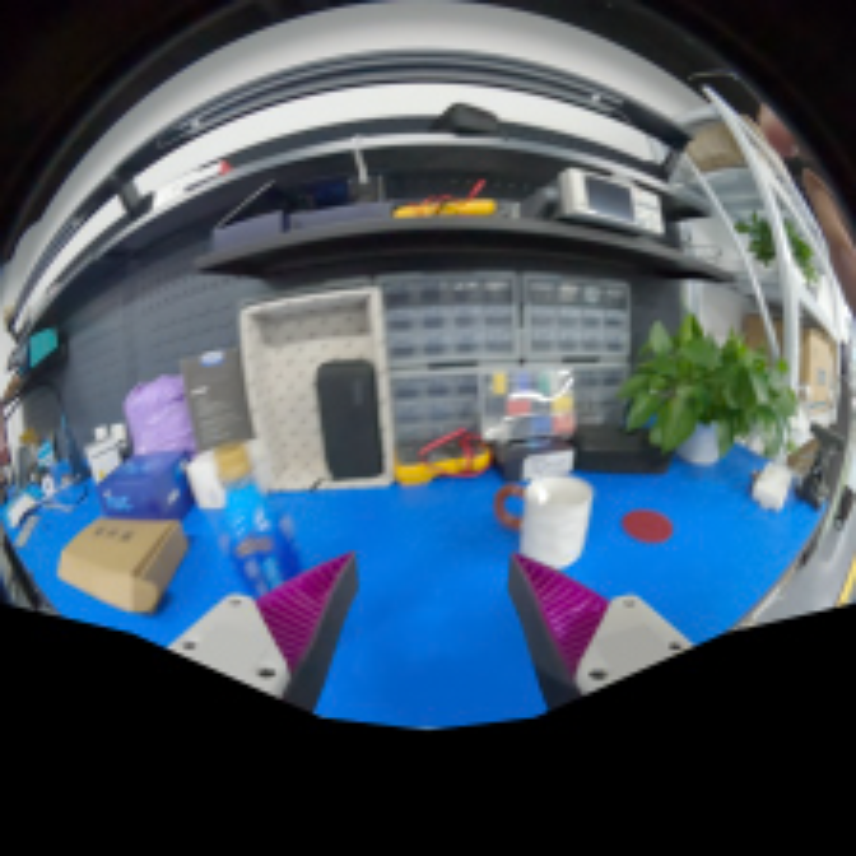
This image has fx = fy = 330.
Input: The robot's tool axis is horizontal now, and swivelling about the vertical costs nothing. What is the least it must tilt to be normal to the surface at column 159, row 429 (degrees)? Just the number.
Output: 9
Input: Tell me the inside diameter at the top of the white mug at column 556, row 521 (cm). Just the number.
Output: 7
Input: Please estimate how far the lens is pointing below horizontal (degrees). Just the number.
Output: 19
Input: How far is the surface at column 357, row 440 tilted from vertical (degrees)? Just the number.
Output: 0
